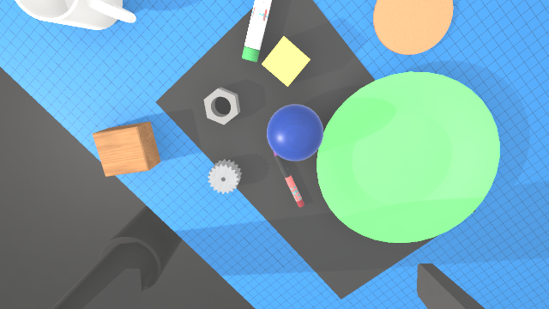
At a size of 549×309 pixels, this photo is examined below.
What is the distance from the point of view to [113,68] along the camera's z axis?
405mm

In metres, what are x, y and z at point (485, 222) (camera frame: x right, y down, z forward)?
(0.286, 0.092, 0.436)

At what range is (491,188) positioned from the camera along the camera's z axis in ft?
1.385

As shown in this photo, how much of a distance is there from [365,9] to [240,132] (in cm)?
20.9

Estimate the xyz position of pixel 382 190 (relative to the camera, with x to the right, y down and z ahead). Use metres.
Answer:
(0.142, 0.047, 0.425)

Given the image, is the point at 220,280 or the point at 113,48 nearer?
the point at 113,48

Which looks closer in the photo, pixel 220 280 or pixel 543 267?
pixel 543 267

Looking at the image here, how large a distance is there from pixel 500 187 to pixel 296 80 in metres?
0.302

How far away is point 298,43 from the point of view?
0.385 m

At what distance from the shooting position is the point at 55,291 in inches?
54.58

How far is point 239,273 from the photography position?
0.477 meters

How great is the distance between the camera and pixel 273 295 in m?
0.484

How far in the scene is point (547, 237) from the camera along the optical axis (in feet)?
1.433

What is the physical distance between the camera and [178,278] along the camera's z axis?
52.64 inches

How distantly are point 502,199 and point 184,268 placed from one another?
1190 mm

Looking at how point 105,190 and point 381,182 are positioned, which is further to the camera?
point 105,190

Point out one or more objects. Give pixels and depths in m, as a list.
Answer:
- nut [214, 111]: 0.399 m
- block [286, 61]: 0.354 m
- gear [225, 176]: 0.410 m
- plate [408, 157]: 0.412 m
- marker [256, 29]: 0.366 m
- ball [295, 132]: 0.347 m

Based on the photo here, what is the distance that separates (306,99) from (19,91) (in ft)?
4.031
